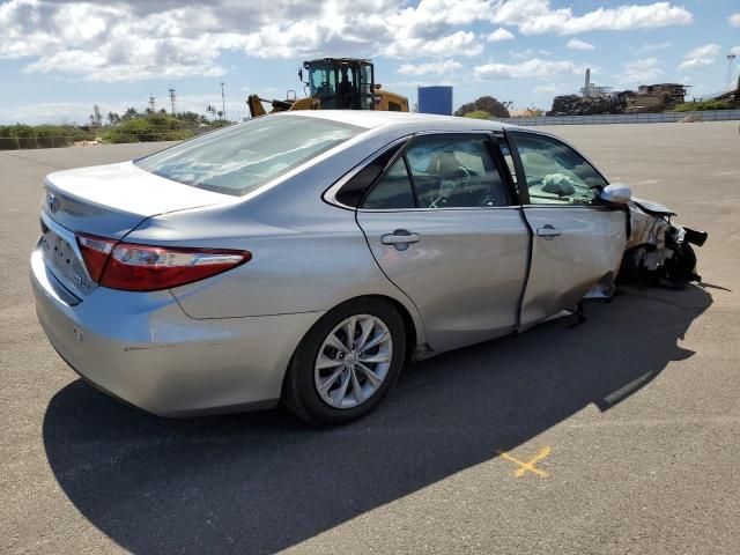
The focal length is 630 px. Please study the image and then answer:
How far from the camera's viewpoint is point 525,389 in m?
3.78

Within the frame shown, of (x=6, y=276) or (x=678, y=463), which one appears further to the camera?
(x=6, y=276)

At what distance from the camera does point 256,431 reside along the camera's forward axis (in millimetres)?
3223

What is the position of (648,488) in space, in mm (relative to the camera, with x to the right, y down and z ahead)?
(1255, 952, 2834)

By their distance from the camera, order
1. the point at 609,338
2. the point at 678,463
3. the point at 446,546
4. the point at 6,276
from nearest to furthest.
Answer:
the point at 446,546
the point at 678,463
the point at 609,338
the point at 6,276

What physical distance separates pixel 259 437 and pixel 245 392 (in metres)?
0.41

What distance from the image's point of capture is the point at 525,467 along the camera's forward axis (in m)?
2.98

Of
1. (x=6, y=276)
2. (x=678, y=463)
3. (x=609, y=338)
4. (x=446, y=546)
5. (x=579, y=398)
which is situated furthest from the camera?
(x=6, y=276)

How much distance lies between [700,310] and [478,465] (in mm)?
3205

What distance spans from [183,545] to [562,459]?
70.0 inches

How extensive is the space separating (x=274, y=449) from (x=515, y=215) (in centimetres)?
200

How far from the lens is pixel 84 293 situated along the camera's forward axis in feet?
9.05

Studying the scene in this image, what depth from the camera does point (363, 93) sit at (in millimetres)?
22734

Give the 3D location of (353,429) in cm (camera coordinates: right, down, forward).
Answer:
(-9, 79, 327)

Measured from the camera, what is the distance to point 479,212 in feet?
12.2

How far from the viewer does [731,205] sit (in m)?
10.0

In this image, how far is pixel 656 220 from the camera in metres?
5.36

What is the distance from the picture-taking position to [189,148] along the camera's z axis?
13.0ft

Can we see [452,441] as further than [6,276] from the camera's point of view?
No

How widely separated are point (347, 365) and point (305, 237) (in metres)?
0.73

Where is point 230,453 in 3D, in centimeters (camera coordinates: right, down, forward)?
(-67, 85, 303)

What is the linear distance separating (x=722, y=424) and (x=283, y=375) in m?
2.37
